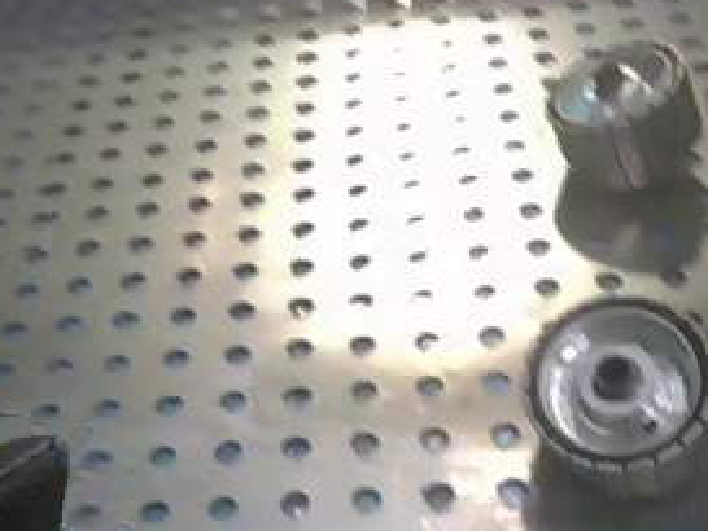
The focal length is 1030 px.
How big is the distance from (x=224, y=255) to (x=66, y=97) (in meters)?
0.11

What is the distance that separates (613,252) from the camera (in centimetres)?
25.8

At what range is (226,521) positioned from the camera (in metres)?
0.21

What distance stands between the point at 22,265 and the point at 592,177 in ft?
0.51

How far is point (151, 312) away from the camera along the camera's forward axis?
0.852 ft

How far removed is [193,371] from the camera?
0.24 m

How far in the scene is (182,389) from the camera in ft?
0.78

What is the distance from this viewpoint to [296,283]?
26.3 centimetres

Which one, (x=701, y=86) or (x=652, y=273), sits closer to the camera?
(x=652, y=273)

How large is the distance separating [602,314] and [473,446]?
0.129ft

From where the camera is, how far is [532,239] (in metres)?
0.27

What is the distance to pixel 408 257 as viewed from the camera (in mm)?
266

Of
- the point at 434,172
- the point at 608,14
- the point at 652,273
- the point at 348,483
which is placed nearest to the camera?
the point at 348,483

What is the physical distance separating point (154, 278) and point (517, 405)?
0.338ft

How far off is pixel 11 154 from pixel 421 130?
5.07 inches

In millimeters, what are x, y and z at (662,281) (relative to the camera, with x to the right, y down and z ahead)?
(74, 4, 250)

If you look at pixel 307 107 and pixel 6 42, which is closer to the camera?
pixel 307 107

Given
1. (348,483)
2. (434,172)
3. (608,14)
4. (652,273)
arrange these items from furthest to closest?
(608,14) > (434,172) > (652,273) > (348,483)

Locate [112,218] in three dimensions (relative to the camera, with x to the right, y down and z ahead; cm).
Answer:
(-6.9, -1.3, 29.1)

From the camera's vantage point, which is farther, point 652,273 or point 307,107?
point 307,107

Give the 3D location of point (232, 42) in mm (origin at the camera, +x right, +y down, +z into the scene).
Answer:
(-42, -75, 357)

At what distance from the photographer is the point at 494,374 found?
233 millimetres

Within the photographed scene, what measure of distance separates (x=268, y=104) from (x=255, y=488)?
0.489 feet
